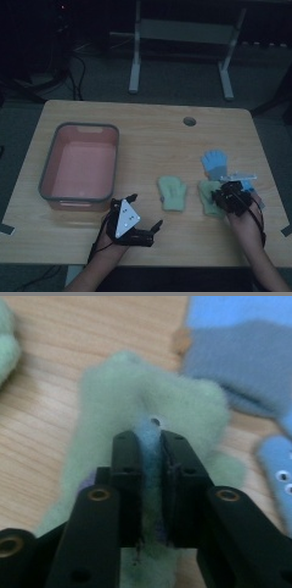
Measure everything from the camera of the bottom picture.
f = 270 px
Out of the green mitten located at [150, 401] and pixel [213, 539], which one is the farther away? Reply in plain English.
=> In this photo, of the green mitten located at [150, 401] and pixel [213, 539], the more distant one is the green mitten located at [150, 401].
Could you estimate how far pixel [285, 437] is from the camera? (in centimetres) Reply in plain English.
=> From where the picture was taken, pixel [285, 437] is about 14.2 centimetres away.
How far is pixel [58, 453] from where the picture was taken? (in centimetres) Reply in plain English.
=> From the lens, pixel [58, 453] is about 13.2 centimetres away.
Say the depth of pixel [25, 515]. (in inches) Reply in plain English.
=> The range from the camera to pixel [25, 515] is 4.7 inches.
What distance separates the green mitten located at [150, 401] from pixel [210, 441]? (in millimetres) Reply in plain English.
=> Straight-line distance, the green mitten located at [150, 401] to pixel [210, 441]: 26 millimetres.
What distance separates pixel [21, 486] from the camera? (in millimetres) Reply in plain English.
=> From where the picture was taken, pixel [21, 486] is about 124 millimetres away.
